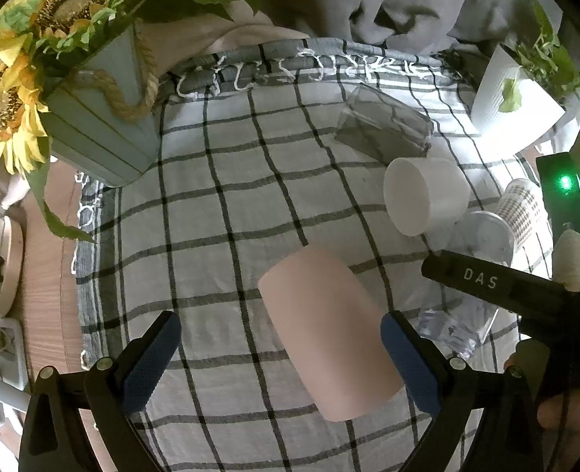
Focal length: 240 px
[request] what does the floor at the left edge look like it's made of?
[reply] wood
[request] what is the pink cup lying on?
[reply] the pink cup is lying on a checked cloth with a fringed edge.
[request] Estimate how far from the lens the spot at [335, 59] is. Give it in cm. No need to be exact. Answer in a sentence.
[reply] The camera is 29cm from the spot at [335, 59].
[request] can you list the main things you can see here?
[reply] there's a pink cup, some white cups, clear cups, a checked cloth, a planter with sunflowers, a white pot with a green plant, some grey fabric and a black gripper.
